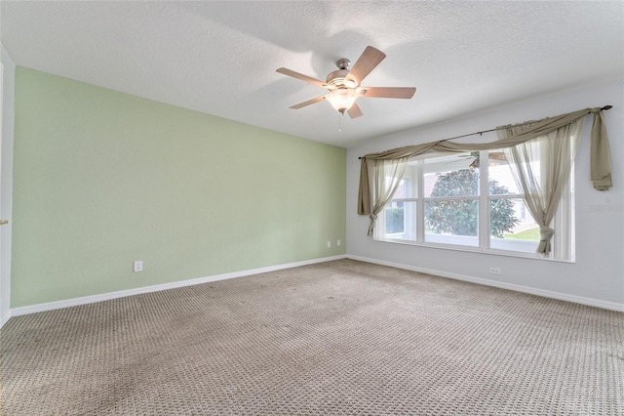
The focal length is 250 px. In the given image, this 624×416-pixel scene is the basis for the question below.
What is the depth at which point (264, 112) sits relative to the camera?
3701 mm

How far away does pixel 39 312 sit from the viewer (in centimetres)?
259

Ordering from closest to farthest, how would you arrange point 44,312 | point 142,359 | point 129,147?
point 142,359, point 44,312, point 129,147

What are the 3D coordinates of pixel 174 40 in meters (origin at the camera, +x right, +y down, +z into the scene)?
(-1.17, -1.41, 2.14)

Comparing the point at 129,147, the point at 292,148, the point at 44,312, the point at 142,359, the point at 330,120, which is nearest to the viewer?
the point at 142,359

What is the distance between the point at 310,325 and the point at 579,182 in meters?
3.48

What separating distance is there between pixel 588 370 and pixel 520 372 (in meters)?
0.47

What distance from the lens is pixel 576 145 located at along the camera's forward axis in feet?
9.64

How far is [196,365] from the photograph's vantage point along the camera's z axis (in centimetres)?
174

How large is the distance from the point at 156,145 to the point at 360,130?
3.19 m

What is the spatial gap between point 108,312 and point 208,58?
9.05ft

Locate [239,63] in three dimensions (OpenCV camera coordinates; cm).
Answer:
(-71, -140, 246)

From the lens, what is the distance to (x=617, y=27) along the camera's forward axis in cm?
197

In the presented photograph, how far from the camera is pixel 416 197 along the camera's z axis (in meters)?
4.59

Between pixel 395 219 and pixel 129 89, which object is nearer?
pixel 129 89

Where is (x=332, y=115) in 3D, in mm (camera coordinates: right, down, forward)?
(314, -1379, 3781)

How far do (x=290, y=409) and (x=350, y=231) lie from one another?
14.6ft

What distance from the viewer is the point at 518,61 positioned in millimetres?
2395

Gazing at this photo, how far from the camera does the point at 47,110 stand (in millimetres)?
2682

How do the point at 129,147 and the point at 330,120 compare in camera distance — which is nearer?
the point at 129,147

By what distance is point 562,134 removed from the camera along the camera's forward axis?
3.02 metres

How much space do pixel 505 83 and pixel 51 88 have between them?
4946 mm

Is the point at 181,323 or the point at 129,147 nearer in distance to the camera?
the point at 181,323
